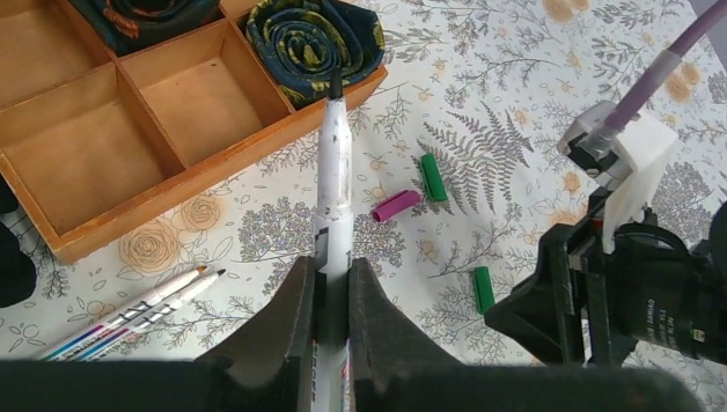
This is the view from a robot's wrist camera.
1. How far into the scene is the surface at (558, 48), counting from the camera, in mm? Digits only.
546
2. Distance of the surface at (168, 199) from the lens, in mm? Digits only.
316
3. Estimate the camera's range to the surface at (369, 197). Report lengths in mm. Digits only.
405
